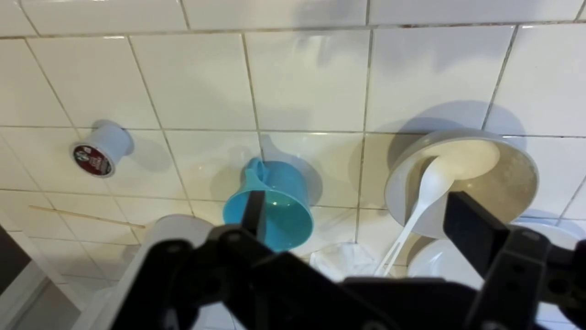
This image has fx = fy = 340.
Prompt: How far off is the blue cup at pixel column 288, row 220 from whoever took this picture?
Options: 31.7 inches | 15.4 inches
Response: 15.4 inches

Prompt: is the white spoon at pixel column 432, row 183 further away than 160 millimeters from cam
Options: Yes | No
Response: Yes

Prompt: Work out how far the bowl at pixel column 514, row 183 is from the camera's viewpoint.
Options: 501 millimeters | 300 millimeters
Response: 300 millimeters

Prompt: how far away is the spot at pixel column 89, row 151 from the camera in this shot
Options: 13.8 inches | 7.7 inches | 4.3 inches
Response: 13.8 inches

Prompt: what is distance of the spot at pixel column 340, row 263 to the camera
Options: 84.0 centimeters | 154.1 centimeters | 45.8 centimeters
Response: 45.8 centimeters

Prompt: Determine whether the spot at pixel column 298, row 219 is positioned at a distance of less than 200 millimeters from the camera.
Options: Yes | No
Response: No

